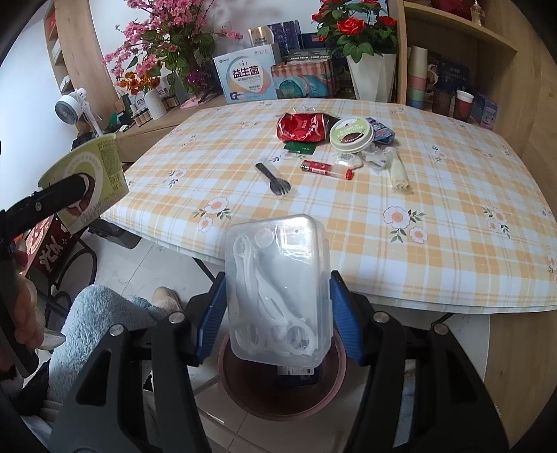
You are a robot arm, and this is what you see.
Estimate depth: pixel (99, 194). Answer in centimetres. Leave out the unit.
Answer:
11.5
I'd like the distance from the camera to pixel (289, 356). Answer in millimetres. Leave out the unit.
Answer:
99
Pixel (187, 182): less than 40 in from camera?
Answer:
yes
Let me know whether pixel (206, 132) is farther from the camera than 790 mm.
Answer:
no
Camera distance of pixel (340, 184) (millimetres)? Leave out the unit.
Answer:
315
